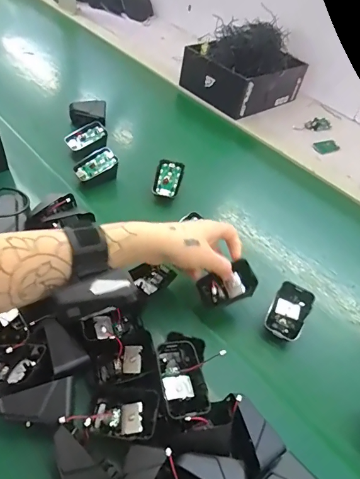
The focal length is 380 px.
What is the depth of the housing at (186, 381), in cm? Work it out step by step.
Opposite edges: (174, 332), (182, 419)
Actual size: about 8.5 cm
Apparent size = sqrt((182 - 174)^2 + (419 - 332)^2) = 87 px
Depth = focal length * actual size / apparent size = 380 * 8.5 / 87 = 37.1 cm
